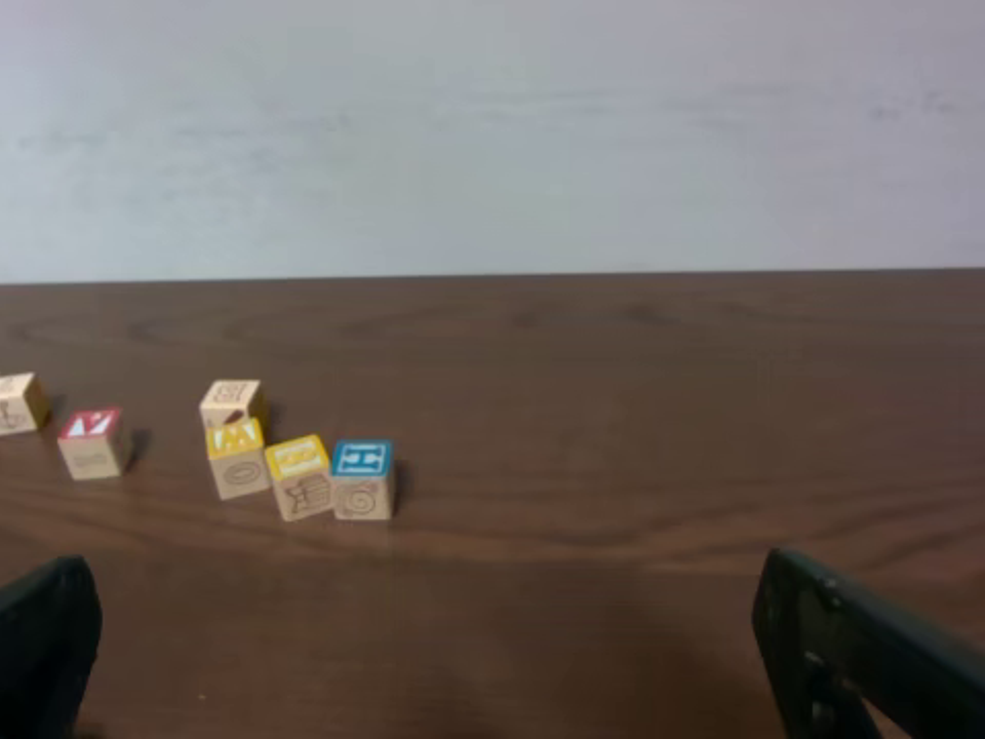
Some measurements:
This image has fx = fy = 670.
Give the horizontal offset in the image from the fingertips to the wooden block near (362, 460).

27 millimeters to the left.

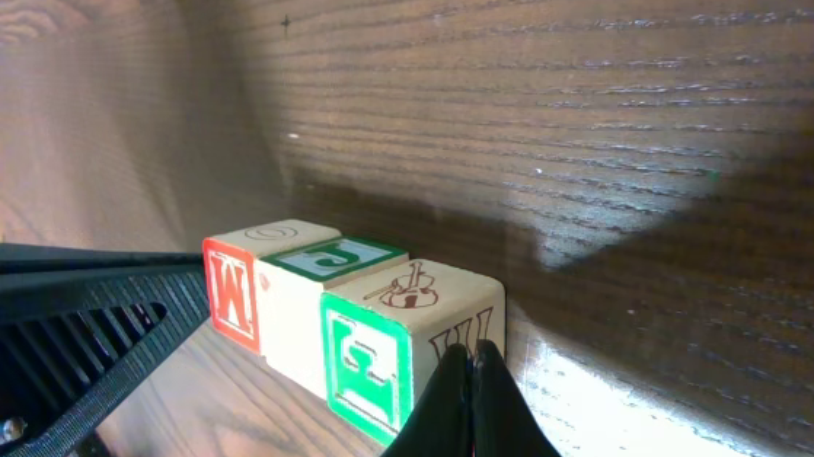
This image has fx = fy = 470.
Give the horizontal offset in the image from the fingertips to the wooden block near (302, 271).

38 millimeters to the left.

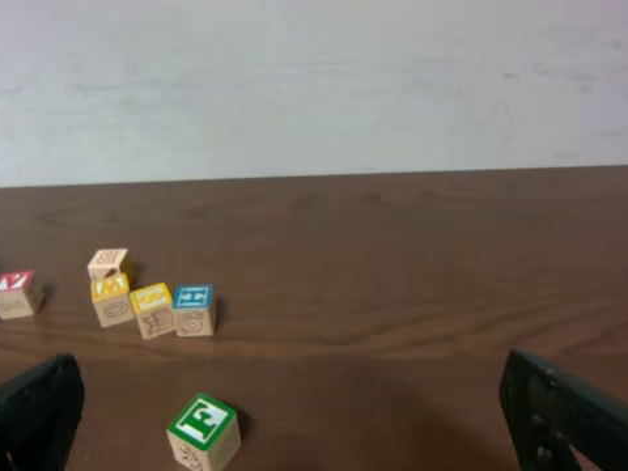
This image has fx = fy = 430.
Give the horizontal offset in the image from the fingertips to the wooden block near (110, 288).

147 millimeters to the left.

